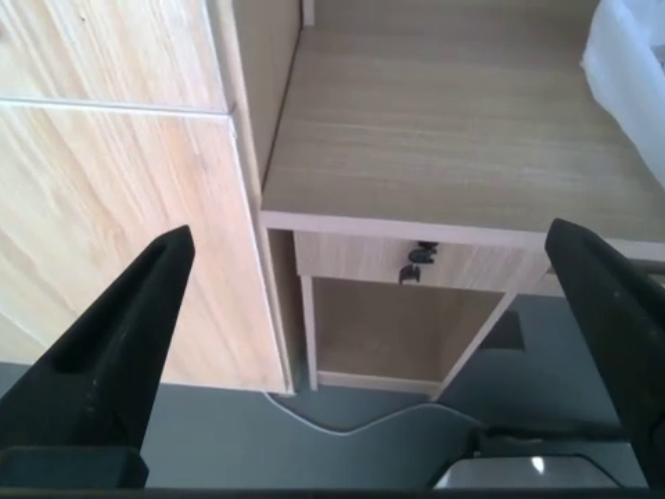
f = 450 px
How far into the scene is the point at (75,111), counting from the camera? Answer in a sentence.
The point at (75,111) appears at a camera distance of 358 mm.
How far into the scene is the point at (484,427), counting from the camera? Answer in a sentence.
The point at (484,427) appears at a camera distance of 1007 mm.
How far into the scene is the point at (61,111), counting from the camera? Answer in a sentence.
The point at (61,111) appears at a camera distance of 360 mm.
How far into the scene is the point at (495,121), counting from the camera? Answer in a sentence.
The point at (495,121) appears at a camera distance of 524 mm.
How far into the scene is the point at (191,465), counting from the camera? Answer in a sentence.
The point at (191,465) appears at a camera distance of 951 mm.
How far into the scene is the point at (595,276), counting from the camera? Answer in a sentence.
The point at (595,276) appears at a camera distance of 105 mm.
